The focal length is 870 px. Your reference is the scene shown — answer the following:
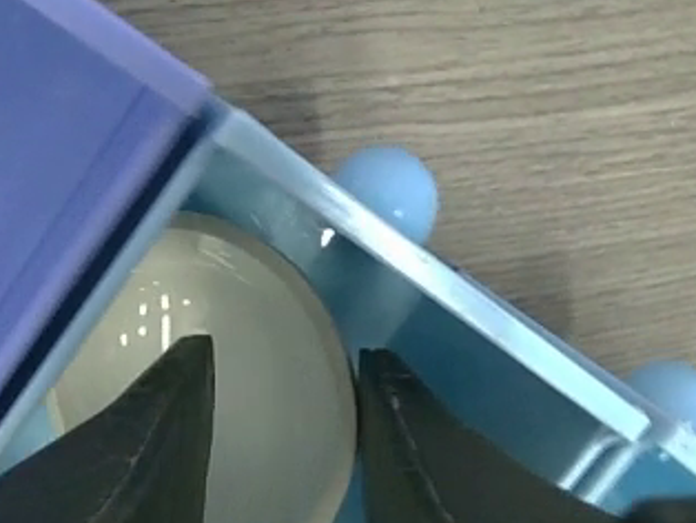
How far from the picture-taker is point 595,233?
0.201 m

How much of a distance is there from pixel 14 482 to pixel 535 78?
140 mm

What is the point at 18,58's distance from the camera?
0.156m

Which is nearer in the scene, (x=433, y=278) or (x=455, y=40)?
(x=433, y=278)

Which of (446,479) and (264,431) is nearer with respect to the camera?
(446,479)

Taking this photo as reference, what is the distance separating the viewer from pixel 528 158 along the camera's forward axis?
19.1 centimetres

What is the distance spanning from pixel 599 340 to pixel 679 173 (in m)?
0.042

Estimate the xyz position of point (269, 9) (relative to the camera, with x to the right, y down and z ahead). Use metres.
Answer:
(-0.015, -0.049, 0.168)

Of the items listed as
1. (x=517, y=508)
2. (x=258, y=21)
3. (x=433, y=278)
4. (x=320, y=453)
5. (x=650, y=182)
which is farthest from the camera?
(x=650, y=182)

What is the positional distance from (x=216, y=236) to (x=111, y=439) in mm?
51

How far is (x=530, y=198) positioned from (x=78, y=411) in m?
0.107

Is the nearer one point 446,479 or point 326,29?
point 446,479

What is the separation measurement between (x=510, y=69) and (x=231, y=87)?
2.33 inches

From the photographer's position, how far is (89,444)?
9.6 cm

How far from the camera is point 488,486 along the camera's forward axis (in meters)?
0.086

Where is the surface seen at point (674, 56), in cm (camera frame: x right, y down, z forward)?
(7.2, -4.5, 19.4)

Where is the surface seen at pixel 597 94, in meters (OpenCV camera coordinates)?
(0.054, -0.036, 0.192)

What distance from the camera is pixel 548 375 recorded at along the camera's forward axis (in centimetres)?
11.5

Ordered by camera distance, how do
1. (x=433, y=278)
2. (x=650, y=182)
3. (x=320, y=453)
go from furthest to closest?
(x=650, y=182), (x=320, y=453), (x=433, y=278)

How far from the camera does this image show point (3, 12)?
153mm

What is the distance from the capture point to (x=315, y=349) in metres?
0.143

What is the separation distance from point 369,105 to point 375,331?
46 millimetres

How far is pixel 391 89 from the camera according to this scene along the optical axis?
17.9 cm
